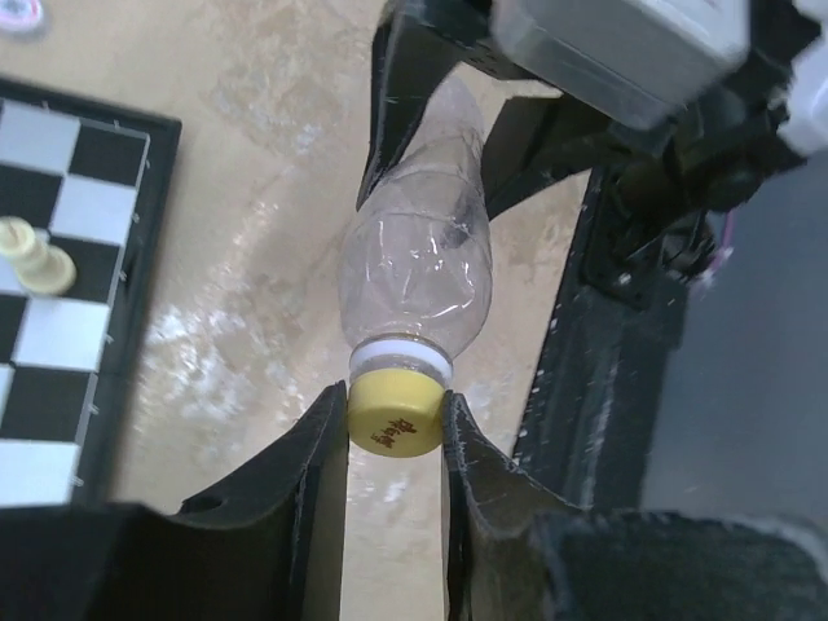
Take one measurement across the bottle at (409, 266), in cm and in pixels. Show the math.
Real size ≈ 5.3 cm
Edge pixels: (340, 266), (490, 266)
Apparent size = 490 - 340 = 150 px
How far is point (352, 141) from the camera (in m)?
0.373
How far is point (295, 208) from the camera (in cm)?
34.4
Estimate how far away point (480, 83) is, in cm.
43.3
